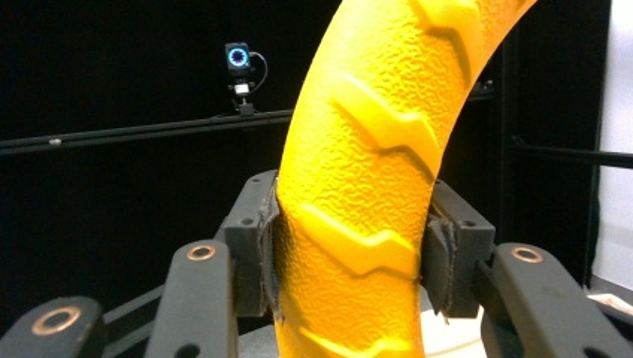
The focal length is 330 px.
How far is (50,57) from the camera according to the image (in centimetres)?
91.2

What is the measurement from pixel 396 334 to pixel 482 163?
4.782 ft

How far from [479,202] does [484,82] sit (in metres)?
0.50

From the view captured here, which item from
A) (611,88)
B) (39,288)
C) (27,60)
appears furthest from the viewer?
(611,88)

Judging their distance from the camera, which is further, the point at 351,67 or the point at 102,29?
the point at 102,29

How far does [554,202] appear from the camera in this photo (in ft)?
3.93

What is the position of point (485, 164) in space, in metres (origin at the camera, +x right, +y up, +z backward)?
(0.709, 0.058, -1.349)

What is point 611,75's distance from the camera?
4.130 feet

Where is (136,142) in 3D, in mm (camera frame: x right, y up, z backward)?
(-563, 114, -1015)

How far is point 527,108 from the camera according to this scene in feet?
4.09

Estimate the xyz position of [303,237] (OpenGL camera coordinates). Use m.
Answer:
(-0.003, -0.015, -0.080)

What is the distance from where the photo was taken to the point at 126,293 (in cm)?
110.6

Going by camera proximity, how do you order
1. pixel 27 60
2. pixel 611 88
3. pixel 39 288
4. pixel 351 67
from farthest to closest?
pixel 611 88 > pixel 39 288 > pixel 27 60 > pixel 351 67

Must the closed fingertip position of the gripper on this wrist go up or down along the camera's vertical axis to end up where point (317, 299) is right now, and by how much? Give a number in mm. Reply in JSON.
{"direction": "down", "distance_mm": 24}

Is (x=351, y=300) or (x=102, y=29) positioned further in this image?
(x=102, y=29)

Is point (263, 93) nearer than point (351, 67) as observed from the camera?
No

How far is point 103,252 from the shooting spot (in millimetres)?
1063

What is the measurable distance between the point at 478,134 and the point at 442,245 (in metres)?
1.43

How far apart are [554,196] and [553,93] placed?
377 millimetres

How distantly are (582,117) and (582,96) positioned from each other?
70 millimetres

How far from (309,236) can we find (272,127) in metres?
1.08

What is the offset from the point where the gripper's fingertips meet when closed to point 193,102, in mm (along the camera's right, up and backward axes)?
(-403, 252, -928)

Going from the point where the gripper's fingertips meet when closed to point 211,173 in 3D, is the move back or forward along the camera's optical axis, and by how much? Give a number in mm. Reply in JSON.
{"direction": "forward", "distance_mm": 993}

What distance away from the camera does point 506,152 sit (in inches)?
50.22

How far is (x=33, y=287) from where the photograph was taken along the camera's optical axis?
3.400 feet

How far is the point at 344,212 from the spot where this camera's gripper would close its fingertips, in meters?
0.04

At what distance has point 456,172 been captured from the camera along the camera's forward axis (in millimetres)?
1350
